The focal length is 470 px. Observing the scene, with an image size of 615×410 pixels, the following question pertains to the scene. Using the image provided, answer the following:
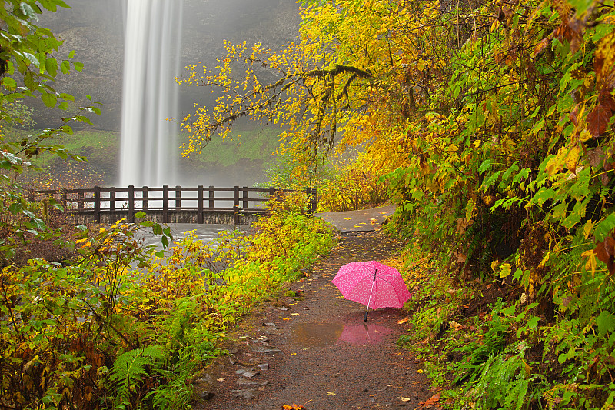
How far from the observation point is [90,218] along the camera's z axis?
2019 centimetres

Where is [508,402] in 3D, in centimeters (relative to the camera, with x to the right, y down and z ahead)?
(113, 112, 263)

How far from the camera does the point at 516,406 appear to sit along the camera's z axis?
8.29 ft

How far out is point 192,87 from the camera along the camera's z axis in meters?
51.9

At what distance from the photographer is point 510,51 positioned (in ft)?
10.00

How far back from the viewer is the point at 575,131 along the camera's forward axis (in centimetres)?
189

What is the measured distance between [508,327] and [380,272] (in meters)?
2.18

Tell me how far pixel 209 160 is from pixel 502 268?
1934 inches

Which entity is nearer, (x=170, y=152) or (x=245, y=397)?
(x=245, y=397)

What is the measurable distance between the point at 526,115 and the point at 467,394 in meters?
2.20

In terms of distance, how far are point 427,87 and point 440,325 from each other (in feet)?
11.0

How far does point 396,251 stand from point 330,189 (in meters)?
8.42

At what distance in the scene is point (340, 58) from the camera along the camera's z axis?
10.1m

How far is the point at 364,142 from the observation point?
396 inches

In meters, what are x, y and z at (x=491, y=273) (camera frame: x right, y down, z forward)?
(1.75, 0.65, 4.41)

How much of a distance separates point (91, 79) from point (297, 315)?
174 feet

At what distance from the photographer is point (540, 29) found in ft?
10.1

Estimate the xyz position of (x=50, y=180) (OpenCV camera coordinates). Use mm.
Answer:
(-8834, -845, 15984)

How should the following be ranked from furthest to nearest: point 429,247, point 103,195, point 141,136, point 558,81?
point 141,136 > point 103,195 > point 429,247 > point 558,81

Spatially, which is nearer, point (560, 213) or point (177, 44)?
point (560, 213)

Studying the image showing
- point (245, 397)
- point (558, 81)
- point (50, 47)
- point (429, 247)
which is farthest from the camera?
point (429, 247)

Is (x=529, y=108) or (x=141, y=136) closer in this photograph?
(x=529, y=108)

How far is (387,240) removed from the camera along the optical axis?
1082 centimetres
